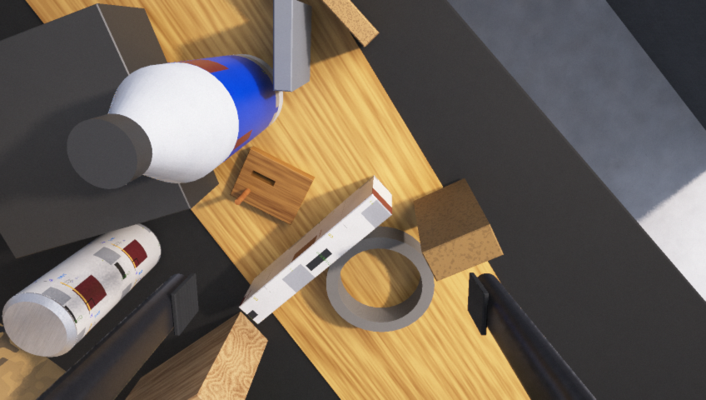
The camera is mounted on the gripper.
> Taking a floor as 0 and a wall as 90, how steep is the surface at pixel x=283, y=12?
0 deg
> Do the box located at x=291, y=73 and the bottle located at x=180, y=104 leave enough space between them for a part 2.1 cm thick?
no
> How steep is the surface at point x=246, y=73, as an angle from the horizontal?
90 deg
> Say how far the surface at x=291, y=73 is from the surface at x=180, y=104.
9.4 cm
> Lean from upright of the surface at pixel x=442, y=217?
0 deg
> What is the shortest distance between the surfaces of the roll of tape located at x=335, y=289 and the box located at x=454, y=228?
1.7 cm
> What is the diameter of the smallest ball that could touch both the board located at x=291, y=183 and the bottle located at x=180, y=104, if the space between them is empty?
1.2 cm
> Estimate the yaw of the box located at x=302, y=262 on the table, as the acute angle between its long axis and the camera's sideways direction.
43 deg
